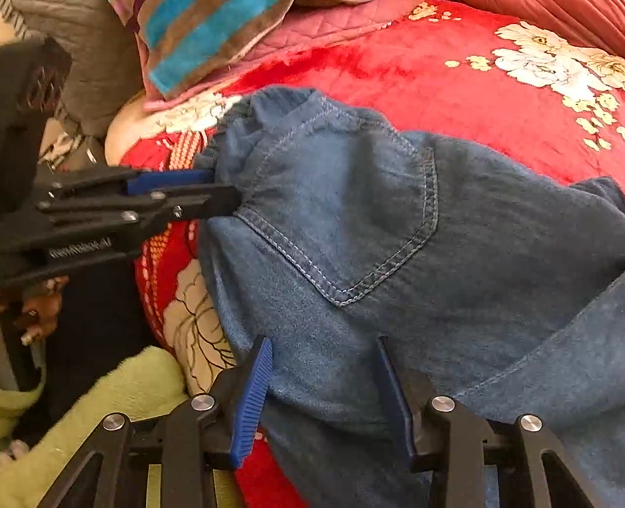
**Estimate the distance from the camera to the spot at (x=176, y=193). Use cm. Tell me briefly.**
Maybe 13.9 centimetres.

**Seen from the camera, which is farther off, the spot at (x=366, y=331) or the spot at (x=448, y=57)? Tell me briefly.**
The spot at (x=448, y=57).

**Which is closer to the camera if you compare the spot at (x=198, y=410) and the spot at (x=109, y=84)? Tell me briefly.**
the spot at (x=198, y=410)

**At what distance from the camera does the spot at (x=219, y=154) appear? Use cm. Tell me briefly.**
Around 18.4 centimetres.

